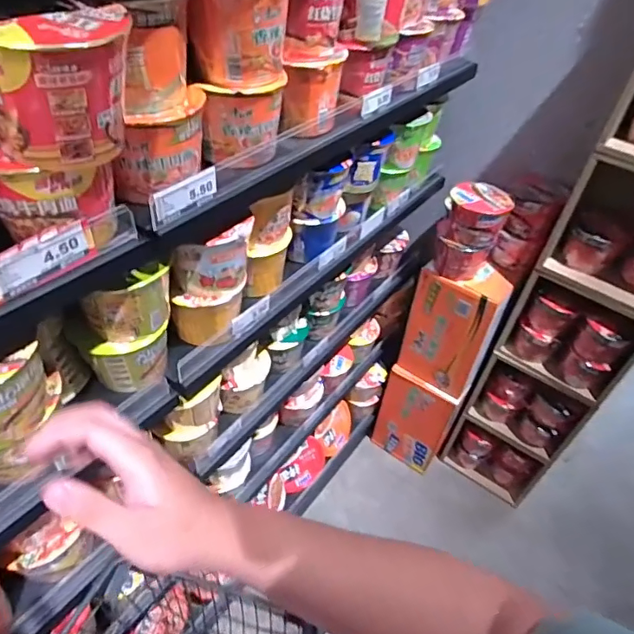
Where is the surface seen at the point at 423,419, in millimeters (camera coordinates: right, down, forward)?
(349, 338, 1601)

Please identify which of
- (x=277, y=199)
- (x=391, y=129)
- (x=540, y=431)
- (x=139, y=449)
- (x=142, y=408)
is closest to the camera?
(x=139, y=449)

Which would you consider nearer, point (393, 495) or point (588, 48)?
point (588, 48)

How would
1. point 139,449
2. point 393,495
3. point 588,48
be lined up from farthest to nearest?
point 393,495
point 588,48
point 139,449

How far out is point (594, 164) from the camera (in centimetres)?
97.0

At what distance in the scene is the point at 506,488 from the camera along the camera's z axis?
5.568 ft

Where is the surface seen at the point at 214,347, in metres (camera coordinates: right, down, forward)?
(-0.166, 0.050, 0.795)

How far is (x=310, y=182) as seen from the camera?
2.755 ft

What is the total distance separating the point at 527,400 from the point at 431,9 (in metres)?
1.057

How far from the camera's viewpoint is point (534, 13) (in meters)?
1.107

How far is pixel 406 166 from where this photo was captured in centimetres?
107.6

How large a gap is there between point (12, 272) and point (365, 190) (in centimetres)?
67.5

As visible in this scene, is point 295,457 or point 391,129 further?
point 295,457

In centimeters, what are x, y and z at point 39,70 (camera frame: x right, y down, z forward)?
(-19.7, -17.5, 35.2)

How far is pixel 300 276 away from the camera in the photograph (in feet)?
3.040

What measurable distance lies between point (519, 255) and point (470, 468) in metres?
0.863

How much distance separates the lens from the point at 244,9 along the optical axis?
20.71 inches

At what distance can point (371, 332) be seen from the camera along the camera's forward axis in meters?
1.533

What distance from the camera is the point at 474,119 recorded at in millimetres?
1339

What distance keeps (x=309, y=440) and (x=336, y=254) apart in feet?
2.482

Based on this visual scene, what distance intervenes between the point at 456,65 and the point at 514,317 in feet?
2.110

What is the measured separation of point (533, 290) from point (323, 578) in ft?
3.457

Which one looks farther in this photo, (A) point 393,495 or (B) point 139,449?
(A) point 393,495
